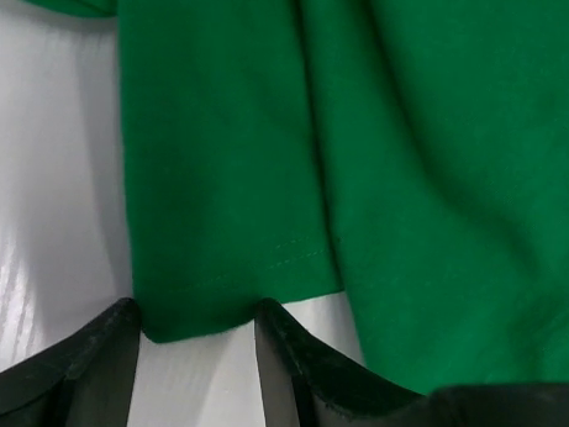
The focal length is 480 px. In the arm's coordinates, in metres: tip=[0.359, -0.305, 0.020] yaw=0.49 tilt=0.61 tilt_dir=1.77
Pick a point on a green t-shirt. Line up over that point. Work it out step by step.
Green t-shirt: pixel (377, 120)
Where the gripper would land: (195, 303)
Gap right in the picture ≈ 0.052 m
Gap up in the picture ≈ 0.054 m
Picture right, in the arm's axes = (cos(yaw), sin(yaw)) = (cos(0.49), sin(0.49)) = (0.882, 0.471)
Picture up, in the arm's axes = (-sin(yaw), cos(yaw)) = (-0.471, 0.882)
Move = gap right × picture right + gap up × picture up = 0.052 × (0.882, 0.471) + 0.054 × (-0.471, 0.882) = (0.020, 0.072) m
Goal = tip + move = (0.359, -0.305) + (0.020, 0.072) = (0.379, -0.233) m
Distance to move = √(0.020² + 0.072²) = 0.075 m
Lined up before the move (within 0.02 m)? 0.075 ≥ 0.02, so no
